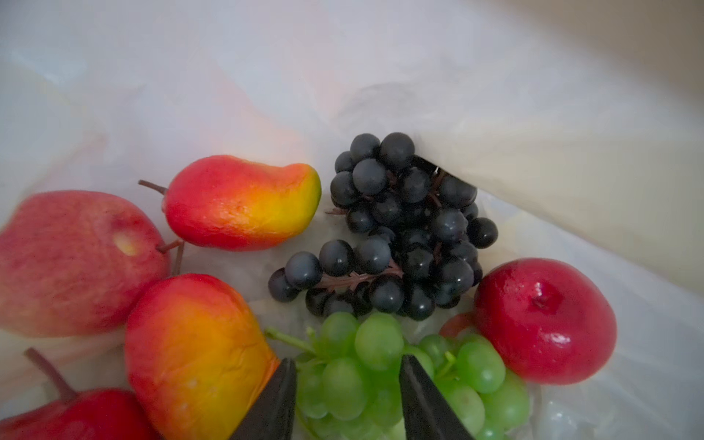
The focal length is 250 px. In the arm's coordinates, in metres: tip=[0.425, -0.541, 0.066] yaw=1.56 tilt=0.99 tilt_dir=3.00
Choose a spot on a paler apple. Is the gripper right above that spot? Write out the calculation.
Paler apple: pixel (72, 262)
Going straight down, the gripper lands at: (348, 368)
Error right in the image ≈ -0.109 m
Error up in the image ≈ 0.034 m
Image right, in the arm's axes = (cos(yaw), sin(yaw)) = (cos(1.56), sin(1.56)) = (0.011, 1.000)
Image up, in the arm's axes = (-sin(yaw), cos(yaw)) = (-1.000, 0.011)
Move = error right × image right + error up × image up = -0.109 × (0.011, 1.000) + 0.034 × (-1.000, 0.011) = (-0.035, -0.109) m
Goal = tip + move = (0.425, -0.541) + (-0.035, -0.109) = (0.390, -0.650) m
Distance to move = √((-0.035)² + (-0.109)²) = 0.114 m
Lined up (within 0.02 m)? 0.114 ≥ 0.02, so no
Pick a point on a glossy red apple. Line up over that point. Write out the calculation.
Glossy red apple: pixel (545, 320)
Going straight down, the gripper lands at: (348, 368)
Error right in the image ≈ 0.090 m
Error up in the image ≈ 0.018 m
Image right, in the arm's axes = (cos(yaw), sin(yaw)) = (cos(1.56), sin(1.56)) = (0.011, 1.000)
Image up, in the arm's axes = (-sin(yaw), cos(yaw)) = (-1.000, 0.011)
Move = error right × image right + error up × image up = 0.090 × (0.011, 1.000) + 0.018 × (-1.000, 0.011) = (-0.017, 0.090) m
Goal = tip + move = (0.425, -0.541) + (-0.017, 0.090) = (0.408, -0.451) m
Distance to move = √((-0.017)² + 0.090²) = 0.092 m
Lined up before moving (within 0.02 m)? 0.092 ≥ 0.02, so no
